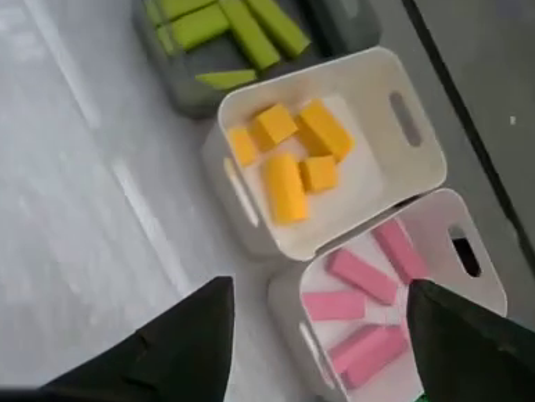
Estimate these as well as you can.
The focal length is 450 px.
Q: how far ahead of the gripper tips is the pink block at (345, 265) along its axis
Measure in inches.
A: approx. 11.3 inches
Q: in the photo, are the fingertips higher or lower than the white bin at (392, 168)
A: lower
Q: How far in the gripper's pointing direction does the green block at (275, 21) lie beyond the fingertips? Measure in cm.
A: approx. 38.9 centimetres
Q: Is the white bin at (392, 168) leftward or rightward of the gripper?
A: right
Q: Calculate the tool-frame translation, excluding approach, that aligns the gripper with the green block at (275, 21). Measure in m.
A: left: 0.016 metres, up: 0.088 metres
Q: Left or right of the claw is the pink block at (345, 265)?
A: right
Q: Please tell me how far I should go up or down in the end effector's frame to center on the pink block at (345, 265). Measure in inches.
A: down: 5.0 inches
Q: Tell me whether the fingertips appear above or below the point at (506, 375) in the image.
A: above
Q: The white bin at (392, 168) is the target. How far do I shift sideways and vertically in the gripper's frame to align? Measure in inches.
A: right: 4.2 inches, down: 2.1 inches
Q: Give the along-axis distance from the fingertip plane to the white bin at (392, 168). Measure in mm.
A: approx. 363 millimetres
